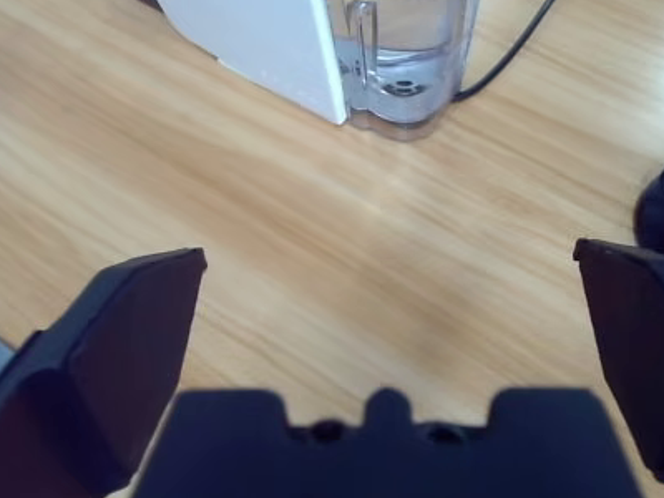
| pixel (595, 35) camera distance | 39.9 cm |
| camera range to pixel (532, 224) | 35.1 cm |
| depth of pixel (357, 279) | 35.5 cm |
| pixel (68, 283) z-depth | 38.5 cm |
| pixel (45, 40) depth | 47.2 cm |
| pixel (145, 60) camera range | 45.0 cm |
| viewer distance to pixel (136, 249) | 38.7 cm |
